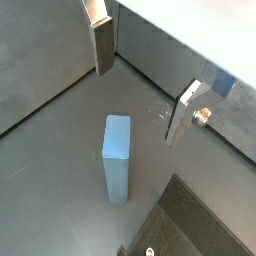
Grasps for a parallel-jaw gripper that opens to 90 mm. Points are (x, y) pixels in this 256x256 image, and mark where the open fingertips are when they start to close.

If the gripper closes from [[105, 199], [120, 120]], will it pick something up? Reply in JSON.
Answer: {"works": true}

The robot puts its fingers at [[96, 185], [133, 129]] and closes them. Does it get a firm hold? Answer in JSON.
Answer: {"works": true}

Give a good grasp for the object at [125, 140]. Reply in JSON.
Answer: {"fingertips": [[97, 154], [138, 156]]}

